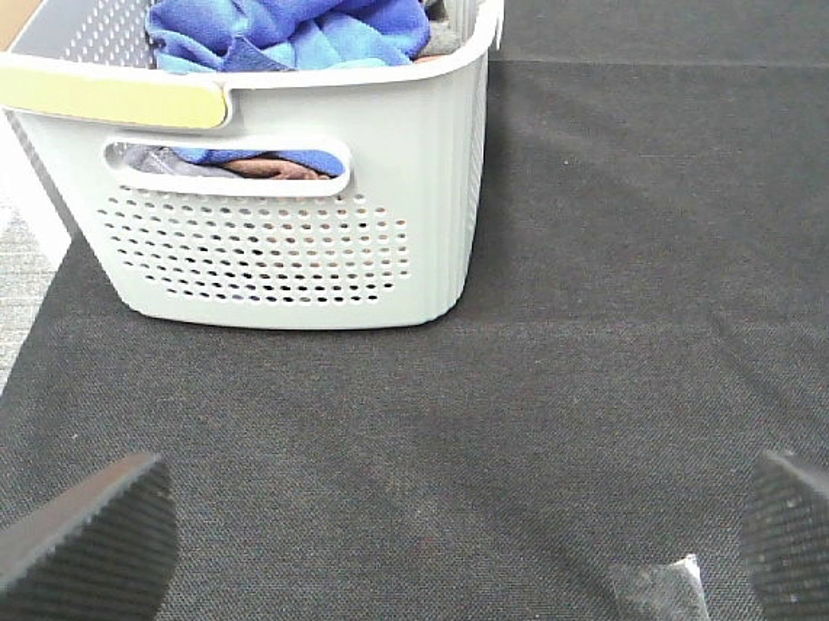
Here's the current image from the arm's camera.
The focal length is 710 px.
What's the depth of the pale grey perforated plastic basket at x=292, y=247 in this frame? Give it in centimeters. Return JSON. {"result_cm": 40.1}
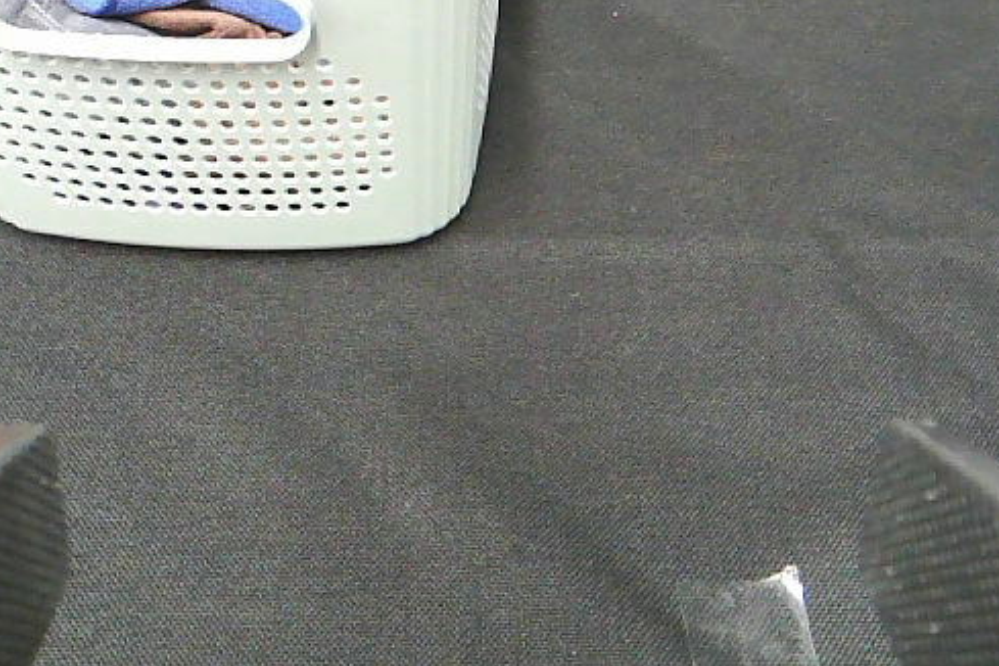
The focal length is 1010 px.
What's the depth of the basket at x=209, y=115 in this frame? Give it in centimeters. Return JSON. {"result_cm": 39.3}
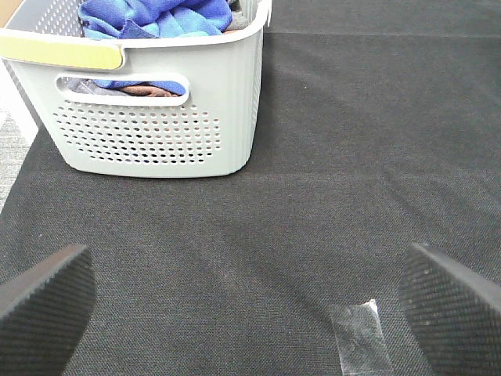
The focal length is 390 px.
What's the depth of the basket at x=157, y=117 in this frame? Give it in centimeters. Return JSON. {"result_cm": 38.4}
